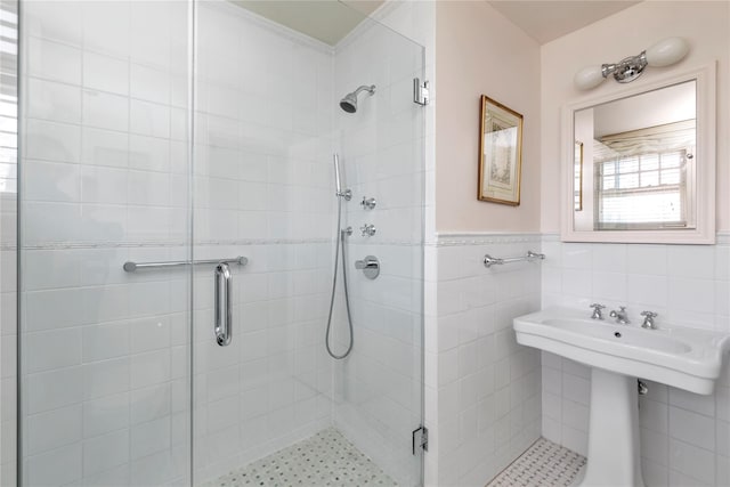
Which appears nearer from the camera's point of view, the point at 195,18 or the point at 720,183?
the point at 195,18

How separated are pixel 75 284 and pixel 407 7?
1.78 m

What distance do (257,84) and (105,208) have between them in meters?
0.74

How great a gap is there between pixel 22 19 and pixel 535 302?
249 cm

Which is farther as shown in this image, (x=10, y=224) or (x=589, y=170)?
(x=589, y=170)

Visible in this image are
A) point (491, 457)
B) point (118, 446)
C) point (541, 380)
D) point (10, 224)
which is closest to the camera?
point (10, 224)

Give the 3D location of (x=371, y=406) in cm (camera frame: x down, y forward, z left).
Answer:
(77, 161, -3)

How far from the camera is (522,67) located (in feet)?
6.23

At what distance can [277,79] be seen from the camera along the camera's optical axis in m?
1.44

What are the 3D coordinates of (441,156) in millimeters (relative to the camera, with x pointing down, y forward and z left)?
(-375, 1484, -333)

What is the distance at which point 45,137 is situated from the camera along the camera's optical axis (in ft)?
3.61

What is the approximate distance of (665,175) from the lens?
1.61 metres

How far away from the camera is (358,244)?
1.58m

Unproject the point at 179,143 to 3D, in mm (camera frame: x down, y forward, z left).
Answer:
(-411, 1404, 759)

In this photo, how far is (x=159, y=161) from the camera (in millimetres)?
1372

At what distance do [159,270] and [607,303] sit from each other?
2.14m

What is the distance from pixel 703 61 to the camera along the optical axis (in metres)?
1.50

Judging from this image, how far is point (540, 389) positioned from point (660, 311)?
0.77 metres

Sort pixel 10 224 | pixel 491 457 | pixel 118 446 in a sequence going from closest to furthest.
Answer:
pixel 10 224, pixel 118 446, pixel 491 457

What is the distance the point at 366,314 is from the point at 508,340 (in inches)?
31.1

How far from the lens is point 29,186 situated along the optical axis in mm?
1095

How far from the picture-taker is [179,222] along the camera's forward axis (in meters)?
1.42

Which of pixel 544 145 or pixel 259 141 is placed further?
pixel 544 145
